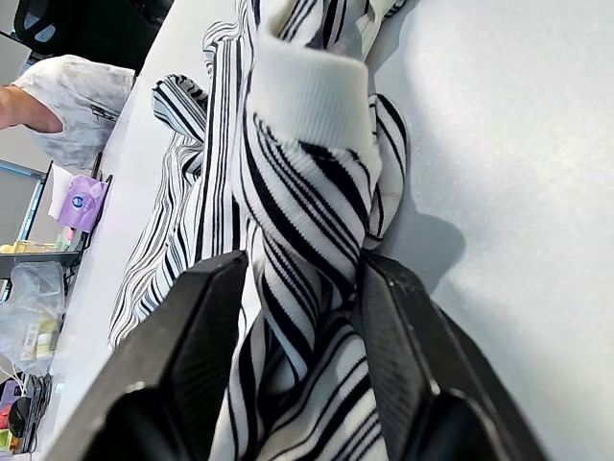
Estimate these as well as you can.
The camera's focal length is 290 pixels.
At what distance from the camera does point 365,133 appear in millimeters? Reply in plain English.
Around 74 millimeters.
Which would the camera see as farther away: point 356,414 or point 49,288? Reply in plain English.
It would be point 49,288.
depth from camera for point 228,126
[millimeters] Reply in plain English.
Somewhere near 170 millimeters.
